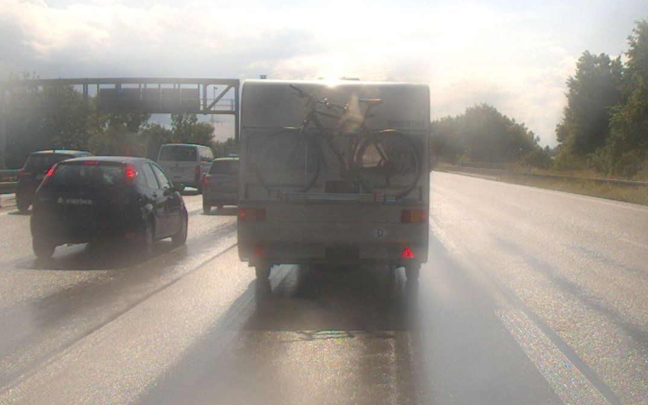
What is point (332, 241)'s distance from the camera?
10597 millimetres

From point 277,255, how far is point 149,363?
3.59m

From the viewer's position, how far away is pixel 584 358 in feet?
24.7

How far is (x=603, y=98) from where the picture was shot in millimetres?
64843

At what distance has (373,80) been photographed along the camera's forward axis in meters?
11.0

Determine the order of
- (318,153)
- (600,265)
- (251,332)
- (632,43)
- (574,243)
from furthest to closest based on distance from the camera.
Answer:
1. (632,43)
2. (574,243)
3. (600,265)
4. (318,153)
5. (251,332)

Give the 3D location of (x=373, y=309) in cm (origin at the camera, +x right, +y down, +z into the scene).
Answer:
(52, 107, 1026)

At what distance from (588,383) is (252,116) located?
5.38m

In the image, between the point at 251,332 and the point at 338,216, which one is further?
the point at 338,216

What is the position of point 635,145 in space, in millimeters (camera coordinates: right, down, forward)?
(18101, -3113, 55371)

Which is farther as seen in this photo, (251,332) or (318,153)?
(318,153)

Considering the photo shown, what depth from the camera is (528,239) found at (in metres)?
18.6

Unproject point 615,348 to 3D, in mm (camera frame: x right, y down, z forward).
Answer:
(2377, 1139, 7846)

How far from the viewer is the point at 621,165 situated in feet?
166

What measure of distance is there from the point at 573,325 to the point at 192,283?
16.0 ft

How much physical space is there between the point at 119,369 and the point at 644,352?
13.2 feet

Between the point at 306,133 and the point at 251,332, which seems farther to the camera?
the point at 306,133

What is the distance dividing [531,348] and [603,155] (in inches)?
2095

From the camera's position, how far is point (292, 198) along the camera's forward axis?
410 inches

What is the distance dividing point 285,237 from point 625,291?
408cm

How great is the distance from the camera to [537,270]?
13.4 meters

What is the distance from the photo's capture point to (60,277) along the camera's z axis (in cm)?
1263

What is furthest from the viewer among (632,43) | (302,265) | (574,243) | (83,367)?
(632,43)
